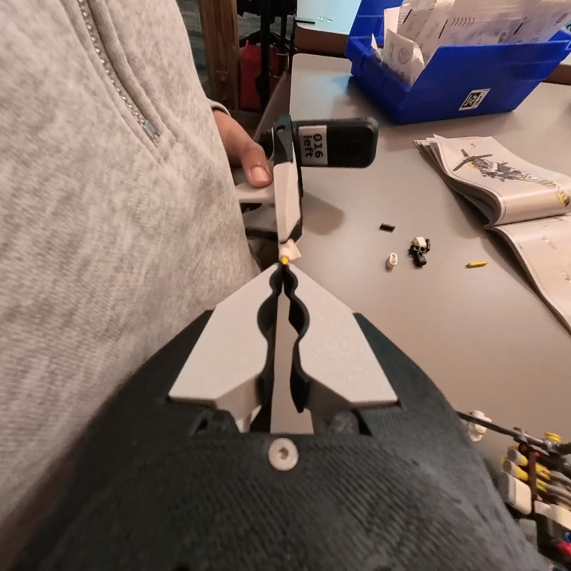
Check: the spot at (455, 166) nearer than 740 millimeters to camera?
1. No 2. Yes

2

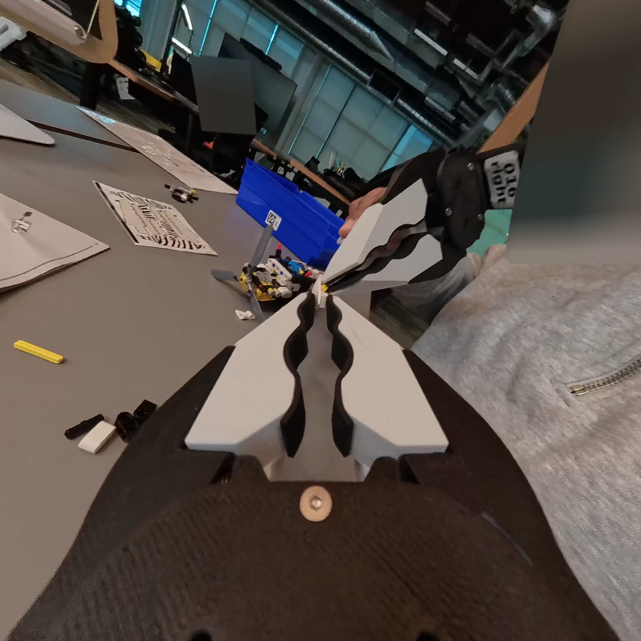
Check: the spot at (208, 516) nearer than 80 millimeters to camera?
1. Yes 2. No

1

